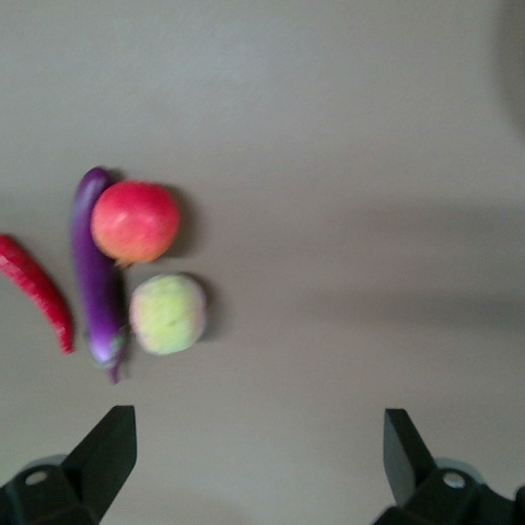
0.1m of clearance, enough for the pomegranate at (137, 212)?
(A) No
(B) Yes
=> B
